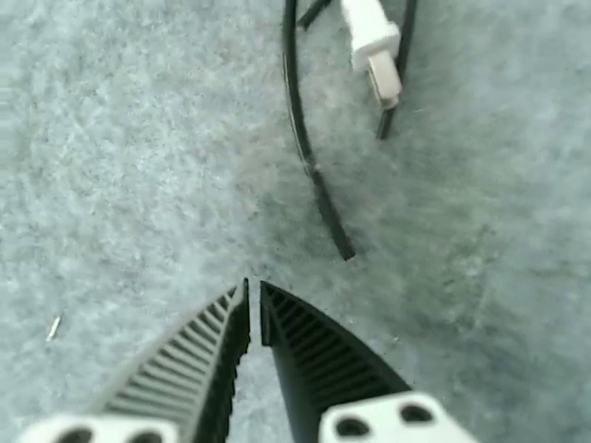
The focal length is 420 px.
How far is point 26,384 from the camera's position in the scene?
0.158m

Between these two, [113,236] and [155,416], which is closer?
[155,416]

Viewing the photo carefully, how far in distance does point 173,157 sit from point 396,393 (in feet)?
0.362

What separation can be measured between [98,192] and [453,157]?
12.7cm

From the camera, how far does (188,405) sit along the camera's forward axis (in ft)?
0.256

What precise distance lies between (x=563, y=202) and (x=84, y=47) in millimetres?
177

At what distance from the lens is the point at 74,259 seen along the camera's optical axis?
0.156m

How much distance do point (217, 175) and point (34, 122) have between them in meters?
0.074

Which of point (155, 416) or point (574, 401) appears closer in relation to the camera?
point (155, 416)

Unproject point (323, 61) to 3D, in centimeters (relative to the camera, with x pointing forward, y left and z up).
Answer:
(14.6, -1.0, 5.5)

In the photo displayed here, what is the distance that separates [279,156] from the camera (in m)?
0.147

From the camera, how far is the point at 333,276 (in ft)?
0.477

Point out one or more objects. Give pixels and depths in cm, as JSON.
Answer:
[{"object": "loose plug", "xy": [374, 41], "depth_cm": 13.6}]

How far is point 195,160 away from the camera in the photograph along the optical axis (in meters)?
0.151

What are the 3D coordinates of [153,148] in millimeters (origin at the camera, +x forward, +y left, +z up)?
(152, 51, 26)

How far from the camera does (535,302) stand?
5.47 inches

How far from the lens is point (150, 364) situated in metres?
0.089

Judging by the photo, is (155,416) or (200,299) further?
(200,299)
